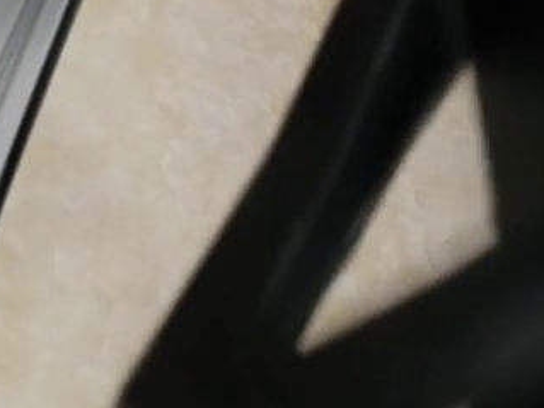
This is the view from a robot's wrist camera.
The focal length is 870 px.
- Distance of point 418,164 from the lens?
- 46.5 centimetres
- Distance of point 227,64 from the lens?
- 42.8 centimetres
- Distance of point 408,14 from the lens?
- 8.5 centimetres
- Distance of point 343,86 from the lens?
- 8.0 centimetres
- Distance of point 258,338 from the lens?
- 6.7 centimetres
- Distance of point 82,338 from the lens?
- 32.7 centimetres
